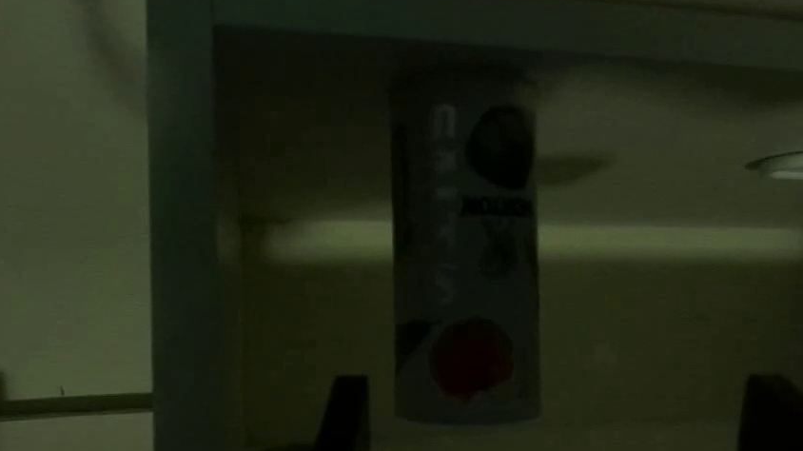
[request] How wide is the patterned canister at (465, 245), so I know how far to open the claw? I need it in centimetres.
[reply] Approx. 3.8cm
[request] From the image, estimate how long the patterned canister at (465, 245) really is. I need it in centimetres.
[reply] Approx. 8.9cm
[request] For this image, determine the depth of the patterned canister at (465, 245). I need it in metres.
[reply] Approx. 0.176m
